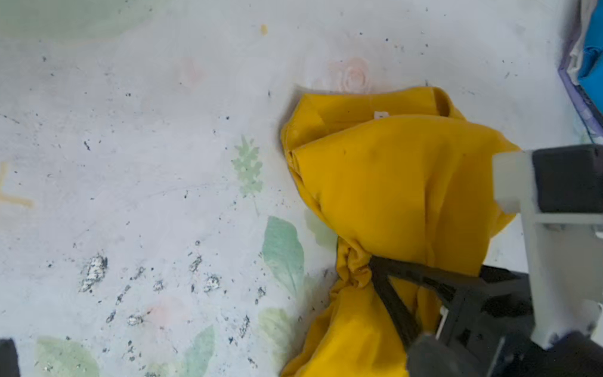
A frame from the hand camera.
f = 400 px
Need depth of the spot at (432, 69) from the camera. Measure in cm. 37.0 centimeters
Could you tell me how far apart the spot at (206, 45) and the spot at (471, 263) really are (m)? 0.204 meters
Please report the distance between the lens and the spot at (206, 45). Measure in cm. 22.5 centimeters
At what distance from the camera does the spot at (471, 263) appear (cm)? 28.0 centimeters
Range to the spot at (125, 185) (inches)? 7.9 inches
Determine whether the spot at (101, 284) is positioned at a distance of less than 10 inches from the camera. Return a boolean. true
